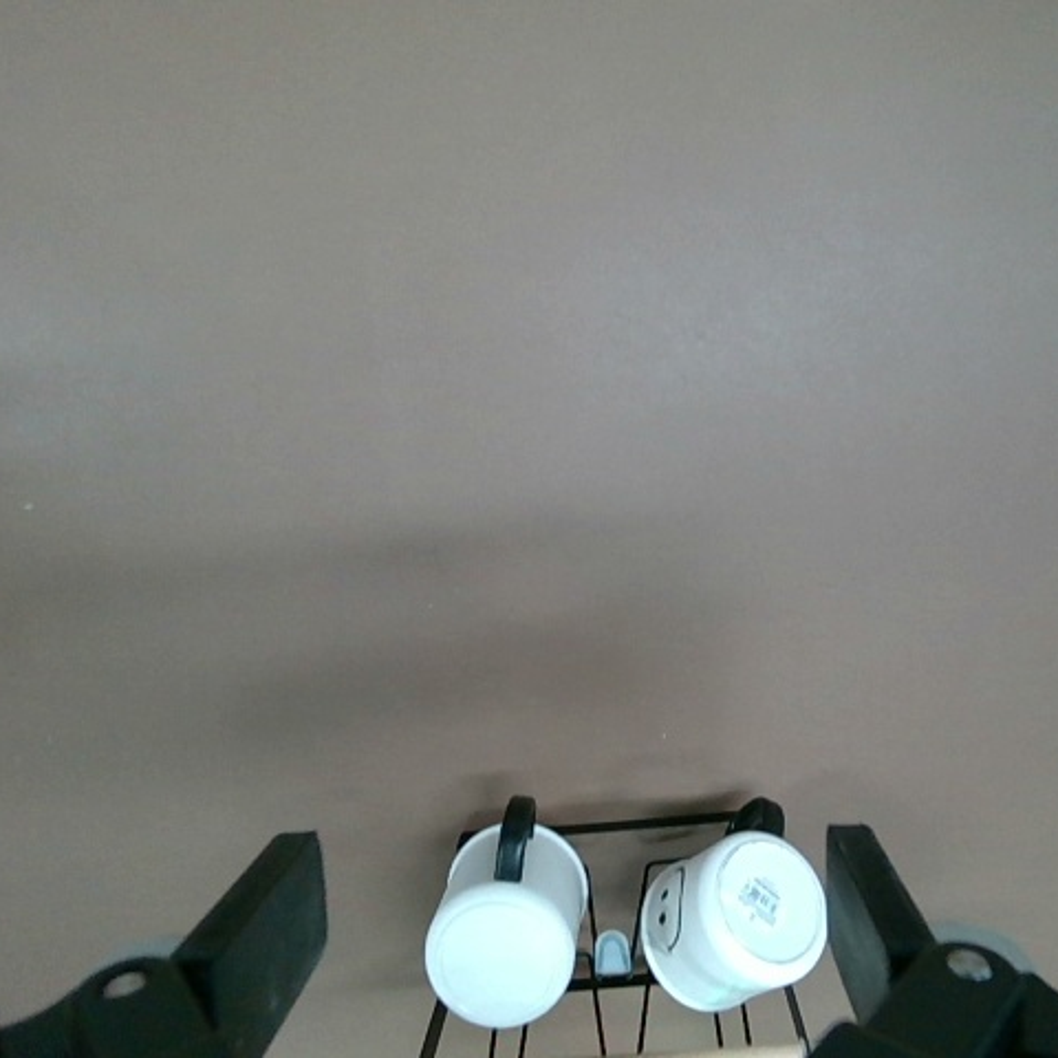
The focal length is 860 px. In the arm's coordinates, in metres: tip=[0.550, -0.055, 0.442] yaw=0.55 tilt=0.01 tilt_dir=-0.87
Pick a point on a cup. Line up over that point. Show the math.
Cup: pixel (503, 937)
Where the gripper would land: (611, 536)
Error right in the picture ≈ -0.062 m
Error up in the picture ≈ -0.212 m
Picture right, in the arm's axes = (cos(yaw), sin(yaw)) = (cos(0.55), sin(0.55)) = (0.853, 0.523)
Picture up, in the arm's axes = (-sin(yaw), cos(yaw)) = (-0.523, 0.853)
Move = error right × picture right + error up × picture up = -0.062 × (0.853, 0.523) + (-0.212) × (-0.523, 0.853) = (0.058, -0.213) m
New position = tip + move = (0.550, -0.055) + (0.058, -0.213) = (0.608, -0.268) m
Distance to move = √(0.058² + (-0.213)²) = 0.221 m
Lined up before the move (within 0.02 m)? 0.221 ≥ 0.02, so no
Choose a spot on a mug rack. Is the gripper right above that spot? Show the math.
Mug rack: pixel (757, 816)
Where the gripper would land: (611, 536)
Error right in the picture ≈ 0.096 m
Error up in the picture ≈ -0.182 m
Picture right, in the arm's axes = (cos(yaw), sin(yaw)) = (cos(0.55), sin(0.55)) = (0.853, 0.523)
Picture up, in the arm's axes = (-sin(yaw), cos(yaw)) = (-0.523, 0.853)
Move = error right × picture right + error up × picture up = 0.096 × (0.853, 0.523) + (-0.182) × (-0.523, 0.853) = (0.177, -0.105) m
New position = tip + move = (0.550, -0.055) + (0.177, -0.105) = (0.727, -0.160) m
Distance to move = √(0.177² + (-0.105)²) = 0.206 m
Lined up (within 0.02 m)? 0.206 ≥ 0.02, so no
